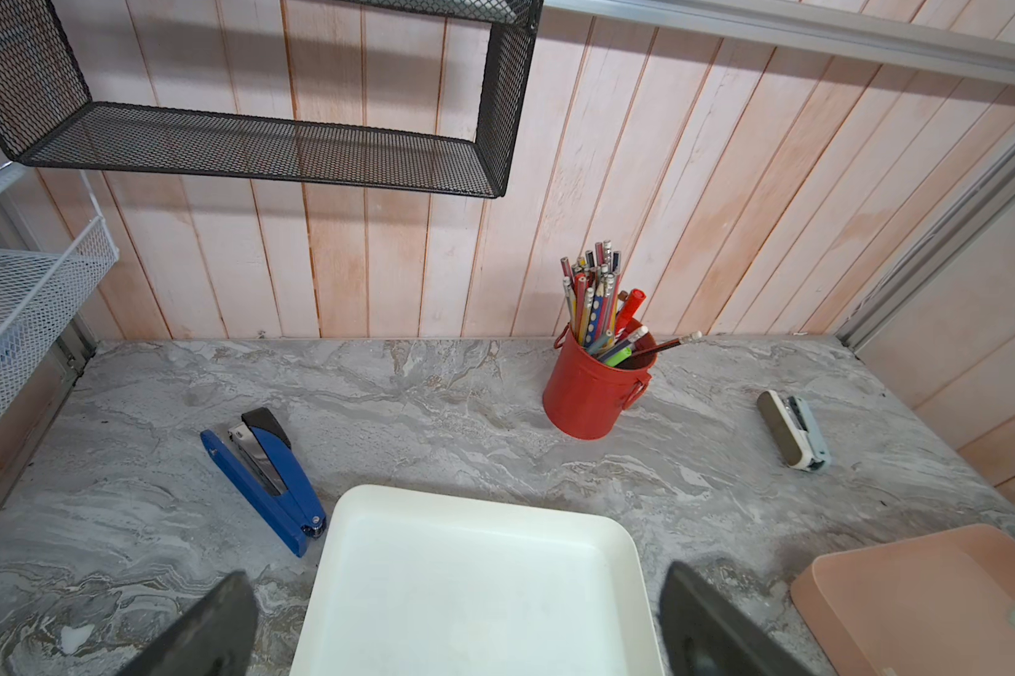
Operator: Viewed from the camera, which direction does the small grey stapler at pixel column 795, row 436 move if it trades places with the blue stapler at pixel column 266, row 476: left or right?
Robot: left
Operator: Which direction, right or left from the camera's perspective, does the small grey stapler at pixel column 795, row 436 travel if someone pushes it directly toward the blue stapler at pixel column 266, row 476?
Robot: left
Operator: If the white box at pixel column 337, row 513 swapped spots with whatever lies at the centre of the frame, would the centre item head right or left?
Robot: left
